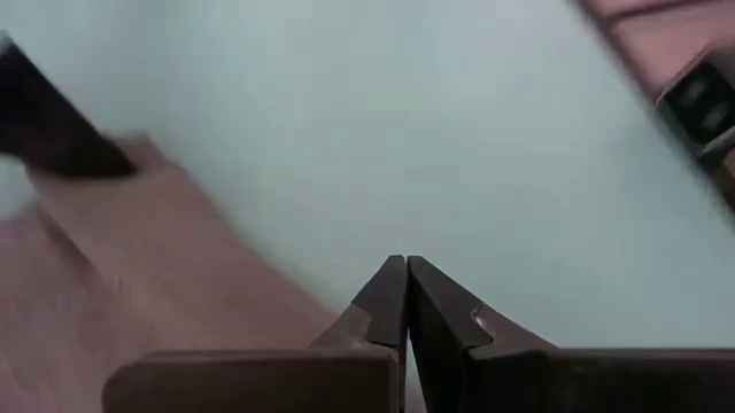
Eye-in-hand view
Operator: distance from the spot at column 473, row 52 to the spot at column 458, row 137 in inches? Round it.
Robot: They're about 3in apart.
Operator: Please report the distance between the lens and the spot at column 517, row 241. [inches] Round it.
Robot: I'd say 8in.
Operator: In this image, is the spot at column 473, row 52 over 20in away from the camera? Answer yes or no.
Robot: no
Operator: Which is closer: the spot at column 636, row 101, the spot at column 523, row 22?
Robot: The spot at column 636, row 101, I think.
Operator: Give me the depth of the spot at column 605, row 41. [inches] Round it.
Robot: Roughly 10in from the viewpoint.
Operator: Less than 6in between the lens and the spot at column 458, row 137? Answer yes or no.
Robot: no
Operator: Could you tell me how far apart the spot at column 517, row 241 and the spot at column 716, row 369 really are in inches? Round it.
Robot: Straight line: 7in.
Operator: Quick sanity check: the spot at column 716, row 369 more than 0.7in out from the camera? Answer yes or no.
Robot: yes
